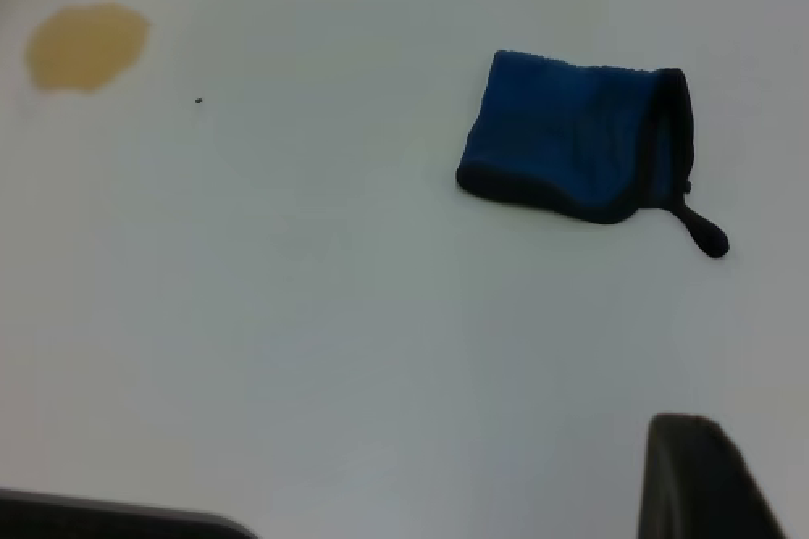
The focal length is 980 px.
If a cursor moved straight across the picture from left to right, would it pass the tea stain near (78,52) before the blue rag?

Yes.

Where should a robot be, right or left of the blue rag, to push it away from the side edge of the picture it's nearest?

Right.

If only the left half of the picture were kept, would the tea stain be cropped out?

No.

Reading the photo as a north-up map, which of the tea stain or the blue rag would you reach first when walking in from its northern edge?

The tea stain.

